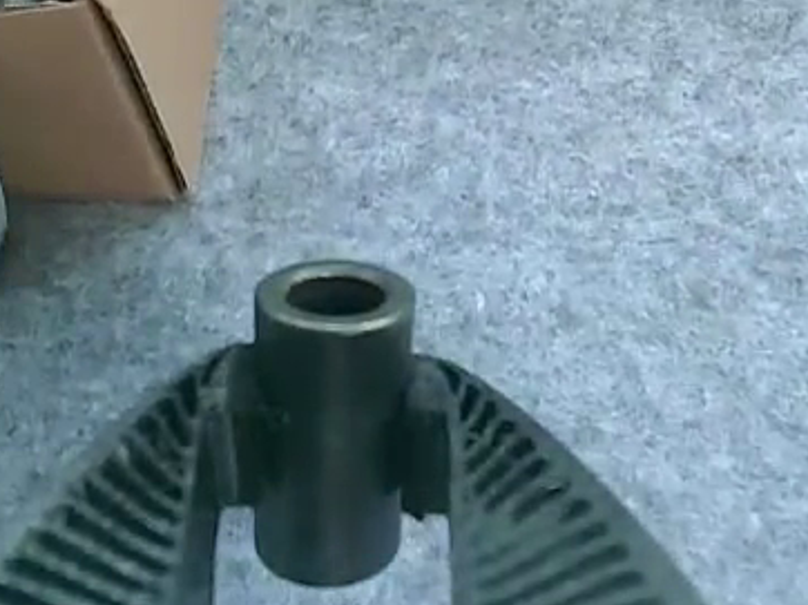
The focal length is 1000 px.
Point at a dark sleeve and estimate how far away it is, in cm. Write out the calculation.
Location: (333, 447)
Opposite edges: (321, 262), (321, 586)
Apparent size = 586 - 262 = 324 px
Real size ≈ 4.0 cm
Depth = focal length × real size / apparent size = 1000 × 4.0 / 324 = 12.3 cm
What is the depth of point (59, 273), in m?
0.203
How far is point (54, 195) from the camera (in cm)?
20.6
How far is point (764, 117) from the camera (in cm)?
21.5
